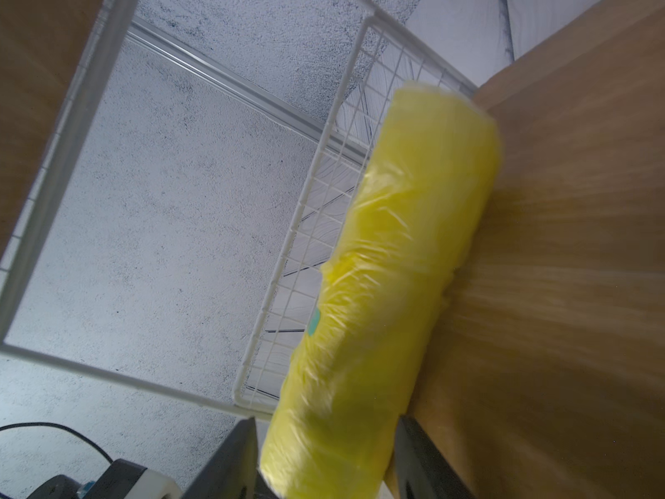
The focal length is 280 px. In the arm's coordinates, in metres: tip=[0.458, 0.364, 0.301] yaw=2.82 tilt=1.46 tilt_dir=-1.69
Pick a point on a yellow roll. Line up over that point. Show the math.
Yellow roll: pixel (402, 260)
Spot straight below the gripper: (334, 426)
Gap right in the picture ≈ 0.046 m
Gap up in the picture ≈ 0.036 m
Picture right, in the arm's axes = (cos(yaw), sin(yaw)) = (cos(2.82), sin(2.82)) = (-0.949, 0.316)
Picture up, in the arm's axes = (-sin(yaw), cos(yaw)) = (-0.316, -0.949)
Move = gap right × picture right + gap up × picture up = 0.046 × (-0.949, 0.316) + 0.036 × (-0.316, -0.949) = (-0.055, -0.020) m
New position = tip + move = (0.458, 0.364) + (-0.055, -0.020) = (0.403, 0.344) m
Length of the move = √((-0.055)² + (-0.020)²) = 0.059 m
Lined up to begin with (within 0.02 m)? 0.059 ≥ 0.02, so no
